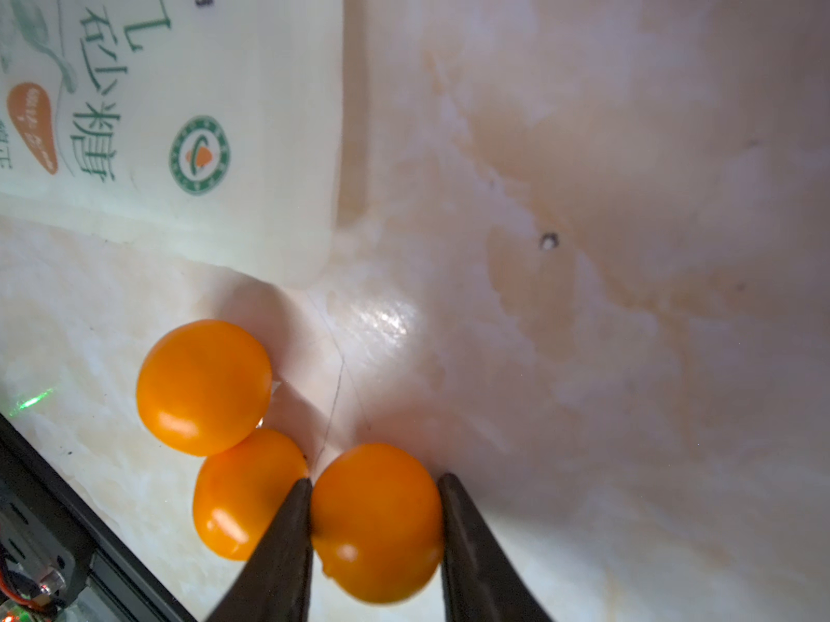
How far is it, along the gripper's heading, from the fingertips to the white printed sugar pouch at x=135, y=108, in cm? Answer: 4.0 cm.
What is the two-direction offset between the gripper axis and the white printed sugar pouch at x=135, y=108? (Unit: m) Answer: 0.061 m to the left; 0.088 m up.
